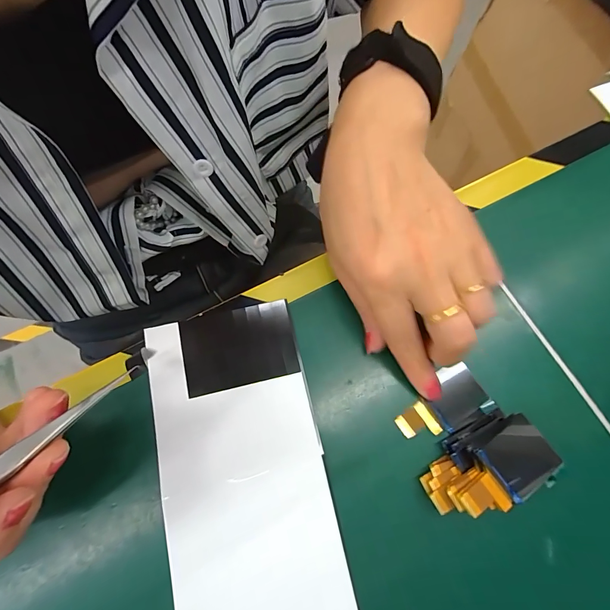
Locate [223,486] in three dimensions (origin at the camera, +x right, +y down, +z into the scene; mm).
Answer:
(-43, 96, 183)

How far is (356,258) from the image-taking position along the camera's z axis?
16.9cm

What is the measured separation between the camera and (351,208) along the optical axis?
0.565 ft

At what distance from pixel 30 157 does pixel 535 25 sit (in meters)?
0.924

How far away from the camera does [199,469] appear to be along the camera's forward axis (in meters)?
0.183

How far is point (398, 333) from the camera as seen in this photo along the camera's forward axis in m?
0.177

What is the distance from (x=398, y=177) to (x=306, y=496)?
0.171m

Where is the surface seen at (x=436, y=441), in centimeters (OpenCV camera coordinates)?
(7.2, 7.4, 18.8)

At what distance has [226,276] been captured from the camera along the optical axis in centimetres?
35.3

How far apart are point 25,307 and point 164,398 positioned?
132 millimetres

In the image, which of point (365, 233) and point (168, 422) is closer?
point (365, 233)

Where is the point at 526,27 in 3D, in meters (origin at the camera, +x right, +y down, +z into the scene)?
(0.452, -0.568, 0.709)

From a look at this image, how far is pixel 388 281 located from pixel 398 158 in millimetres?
64

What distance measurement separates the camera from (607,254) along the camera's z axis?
12.12 inches

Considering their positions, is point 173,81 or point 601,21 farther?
point 601,21

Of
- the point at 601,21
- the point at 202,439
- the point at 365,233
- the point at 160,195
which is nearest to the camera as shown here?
the point at 365,233

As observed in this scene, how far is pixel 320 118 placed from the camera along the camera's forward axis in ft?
0.963

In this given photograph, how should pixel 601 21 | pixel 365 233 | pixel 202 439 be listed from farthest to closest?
pixel 601 21
pixel 202 439
pixel 365 233

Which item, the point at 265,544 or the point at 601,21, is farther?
the point at 601,21

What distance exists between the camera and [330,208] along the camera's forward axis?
0.603 feet

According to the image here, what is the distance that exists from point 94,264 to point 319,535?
0.224 meters

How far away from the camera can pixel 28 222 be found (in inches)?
7.91

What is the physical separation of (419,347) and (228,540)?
5.49 inches
